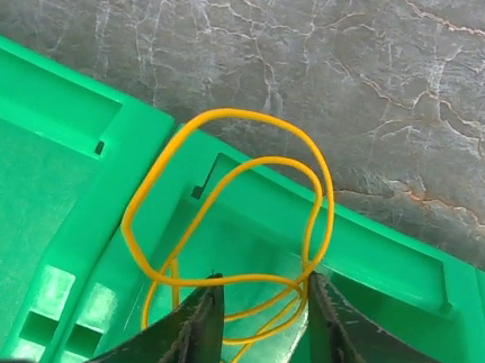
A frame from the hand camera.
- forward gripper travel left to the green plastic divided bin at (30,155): 4.4 centimetres
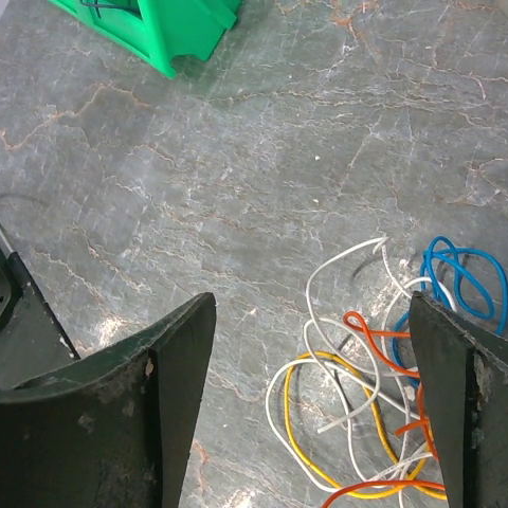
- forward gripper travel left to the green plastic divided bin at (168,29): 19.8 centimetres
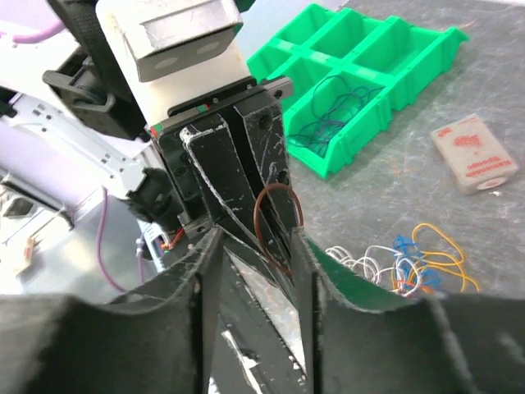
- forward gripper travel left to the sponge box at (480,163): 22.4 centimetres
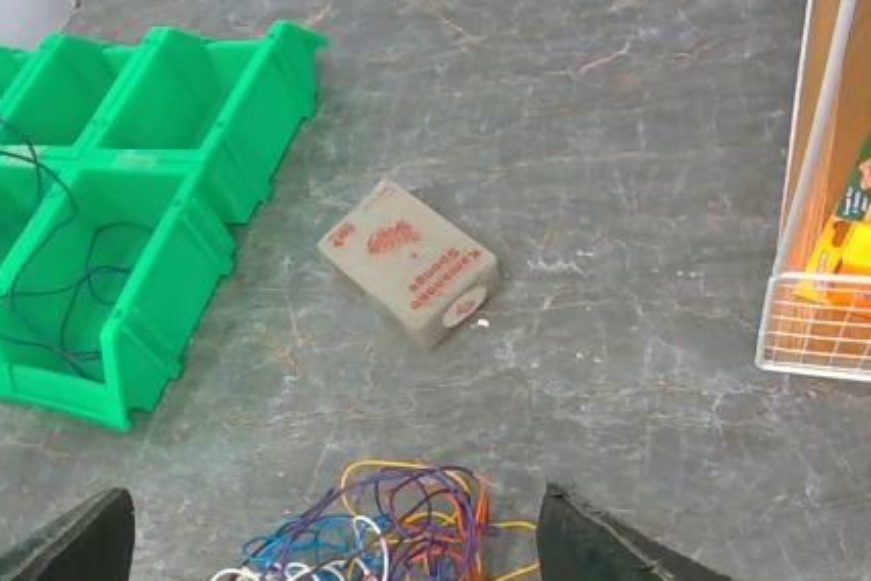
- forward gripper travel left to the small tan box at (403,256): 31.6 centimetres
